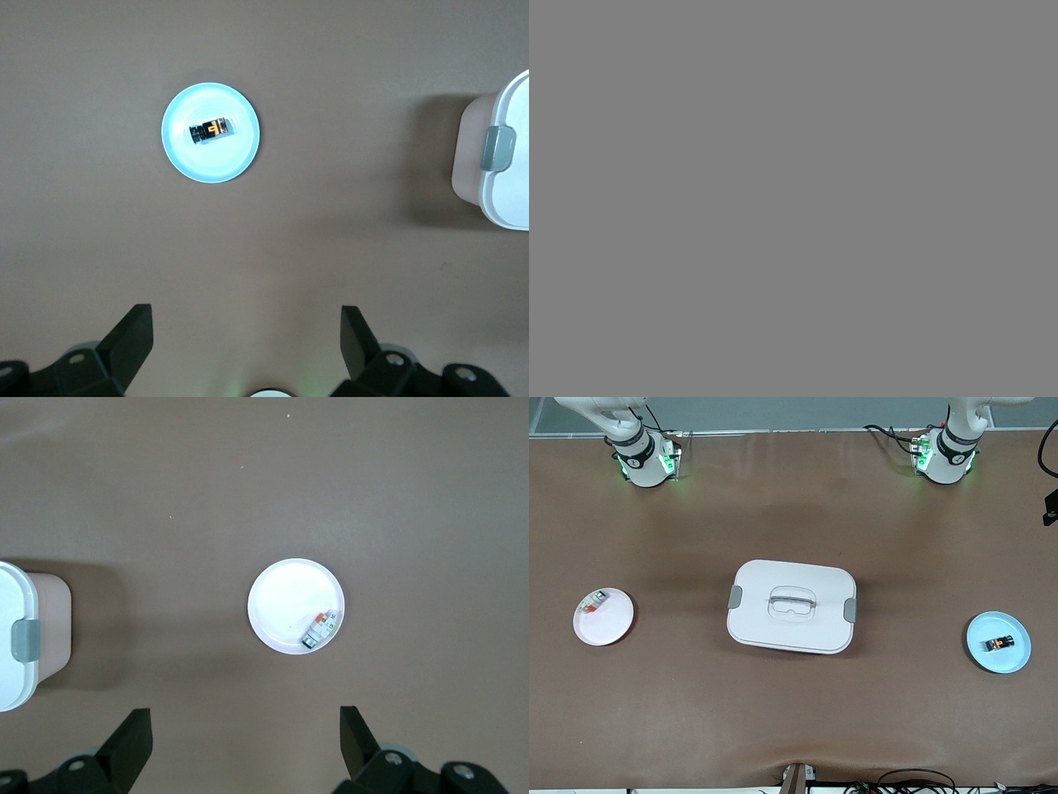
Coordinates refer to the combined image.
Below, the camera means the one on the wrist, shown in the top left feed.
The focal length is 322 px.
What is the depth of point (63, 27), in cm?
58.7
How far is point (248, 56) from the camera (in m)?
0.589
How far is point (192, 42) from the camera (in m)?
0.587
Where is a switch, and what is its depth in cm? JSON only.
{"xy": [211, 131], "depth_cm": 58.0}
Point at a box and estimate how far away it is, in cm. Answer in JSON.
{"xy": [504, 158], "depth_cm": 45.9}
